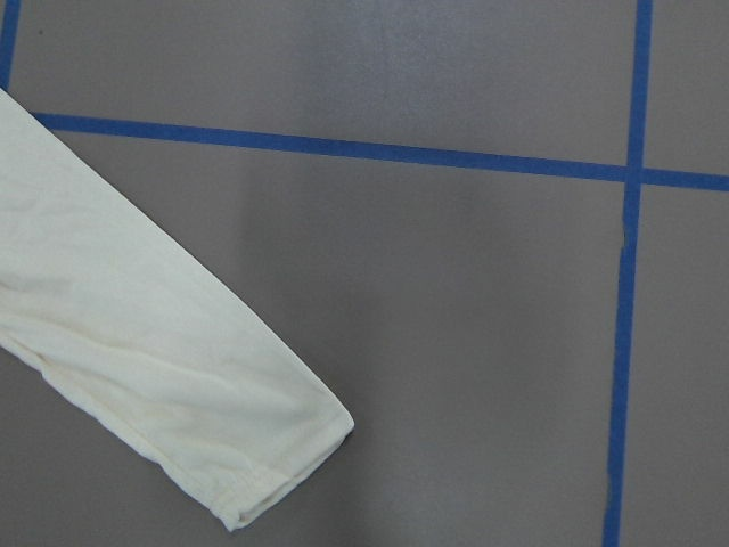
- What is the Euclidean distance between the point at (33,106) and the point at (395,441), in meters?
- 0.309 m
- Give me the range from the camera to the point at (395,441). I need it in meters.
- 0.319 m
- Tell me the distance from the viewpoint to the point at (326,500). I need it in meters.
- 0.318 m
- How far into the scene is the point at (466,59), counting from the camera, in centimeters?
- 33.1 cm
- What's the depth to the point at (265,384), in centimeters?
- 31.8 cm
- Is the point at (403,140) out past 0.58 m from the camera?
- no
